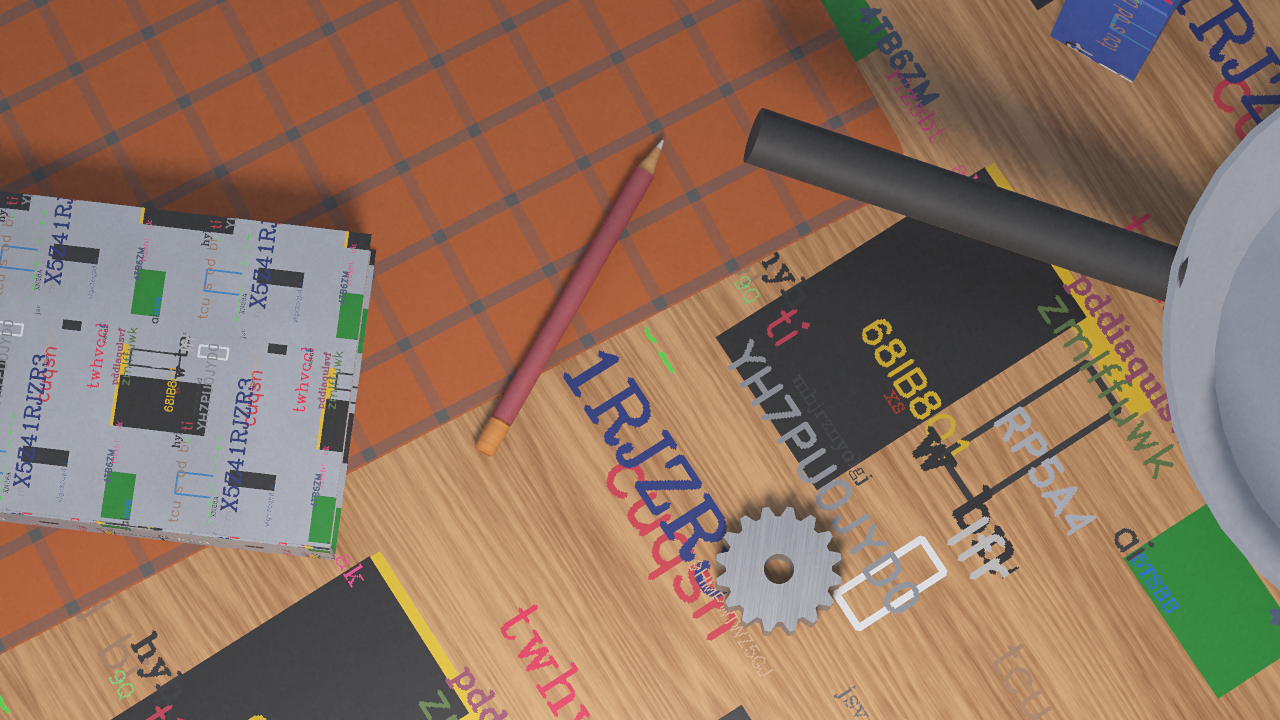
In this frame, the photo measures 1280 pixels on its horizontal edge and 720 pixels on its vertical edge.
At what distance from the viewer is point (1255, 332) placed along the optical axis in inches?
53.75

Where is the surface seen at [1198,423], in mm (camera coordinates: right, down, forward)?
(212, 24, 1334)

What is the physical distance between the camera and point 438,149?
1380mm

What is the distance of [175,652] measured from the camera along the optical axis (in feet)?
4.40

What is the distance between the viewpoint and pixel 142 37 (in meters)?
1.39

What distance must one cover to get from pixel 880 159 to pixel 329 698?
0.961 ft

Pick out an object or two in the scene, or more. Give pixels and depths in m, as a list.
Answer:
- gear (789, 549): 1.336 m

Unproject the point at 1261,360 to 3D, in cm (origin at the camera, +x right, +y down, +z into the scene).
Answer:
(24.1, 0.0, 136.3)

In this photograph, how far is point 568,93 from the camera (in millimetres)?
1385

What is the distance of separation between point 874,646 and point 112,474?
297mm

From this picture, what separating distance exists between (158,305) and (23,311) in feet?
0.17

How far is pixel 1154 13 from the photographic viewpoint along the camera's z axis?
130.4cm

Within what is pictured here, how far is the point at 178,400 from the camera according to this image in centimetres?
133.2

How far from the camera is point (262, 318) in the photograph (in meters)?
1.34

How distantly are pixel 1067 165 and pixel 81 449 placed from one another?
15.71 inches
